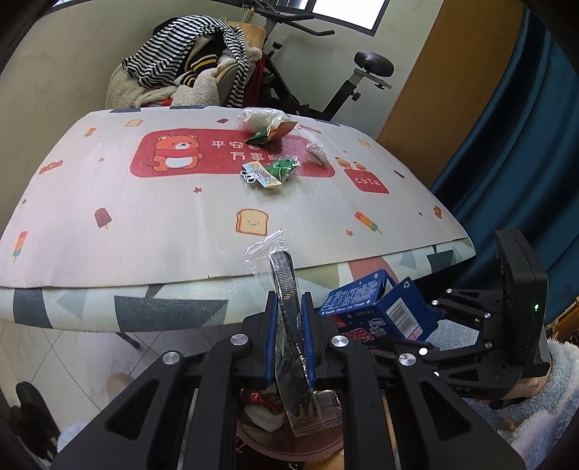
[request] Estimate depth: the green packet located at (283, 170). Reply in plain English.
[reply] 0.339 m, roughly.
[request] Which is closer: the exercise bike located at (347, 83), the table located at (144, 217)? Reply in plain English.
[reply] The nearer one is the table.
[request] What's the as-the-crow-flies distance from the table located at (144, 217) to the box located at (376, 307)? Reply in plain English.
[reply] ~0.269 m
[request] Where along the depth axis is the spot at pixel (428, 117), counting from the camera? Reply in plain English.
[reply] Around 0.588 m.
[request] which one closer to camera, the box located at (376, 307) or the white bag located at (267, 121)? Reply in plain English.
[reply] Going with the box.
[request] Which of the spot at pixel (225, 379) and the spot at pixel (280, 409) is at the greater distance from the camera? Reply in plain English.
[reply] The spot at pixel (280, 409), by depth.
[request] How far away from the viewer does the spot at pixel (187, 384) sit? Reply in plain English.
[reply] I'd say 0.061 m.
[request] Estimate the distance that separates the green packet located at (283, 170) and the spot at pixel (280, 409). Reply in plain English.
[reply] roughly 0.505 m
